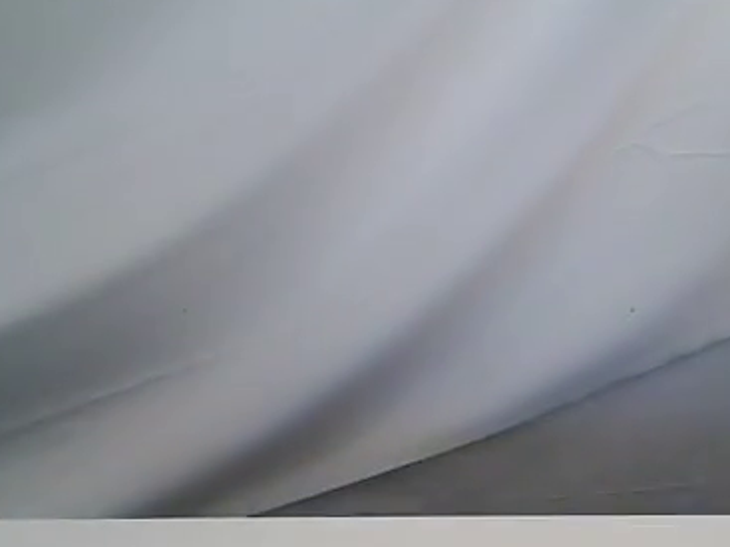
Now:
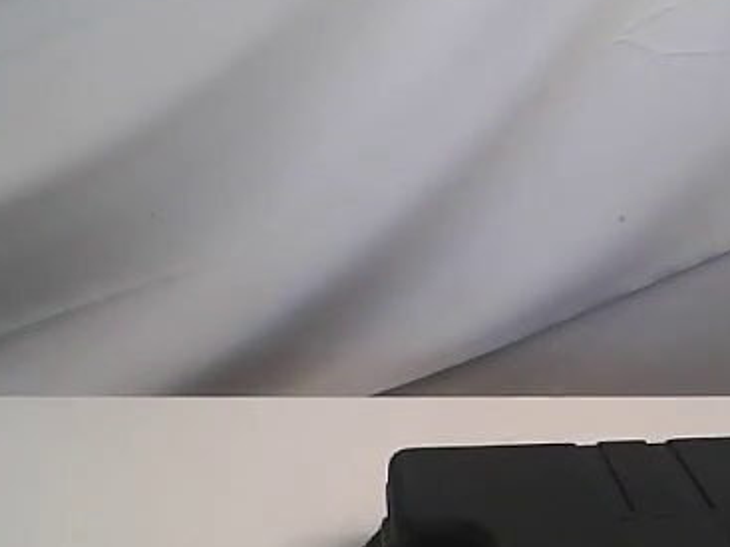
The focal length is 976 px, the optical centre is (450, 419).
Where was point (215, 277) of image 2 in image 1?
[246, 366]
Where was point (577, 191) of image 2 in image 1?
[589, 284]
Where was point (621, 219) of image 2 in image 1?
[631, 308]
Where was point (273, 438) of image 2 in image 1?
out of view
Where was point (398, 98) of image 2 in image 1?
[417, 202]
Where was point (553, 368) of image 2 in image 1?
[567, 442]
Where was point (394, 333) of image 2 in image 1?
[415, 412]
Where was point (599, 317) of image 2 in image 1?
[611, 396]
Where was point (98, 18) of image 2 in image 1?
[131, 136]
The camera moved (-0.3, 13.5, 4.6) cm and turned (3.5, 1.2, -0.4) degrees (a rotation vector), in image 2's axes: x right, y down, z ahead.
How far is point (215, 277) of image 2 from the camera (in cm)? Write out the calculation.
In image 1: (246, 366)
Lens distortion: small
With the camera's turn undone = (246, 366) rotated by (-3.5, -1.2, 0.4) degrees = (225, 424)
Shift in y = 424 − 277 = 147 px
Pixels from centre = 424 − 419 = 5 px
Depth = (focal length × move down − pixels from centre × move ahead) ÷ shift = (976 × 13.5 − 5 × 4.6) ÷ 147 = (13176 − 23) ÷ 147 = 13153 ÷ 147 = 89.5 cm
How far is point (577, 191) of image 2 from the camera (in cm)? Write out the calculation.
In image 1: (589, 284)
Lens distortion: small
With the camera's turn undone = (589, 284) rotated by (-3.5, -1.2, 0.4) degrees = (568, 346)
Shift in y = 346 − 191 = 155 px
Pixels from centre = 346 − 419 = -73 px
Depth = (focal length × move down − pixels from centre × move ahead) ÷ shift = (976 × 13.5 − (-73) × 4.6) ÷ 155 = (13176 − (-335.8)) ÷ 155 = 13511.8 ÷ 155 = 87.2 cm
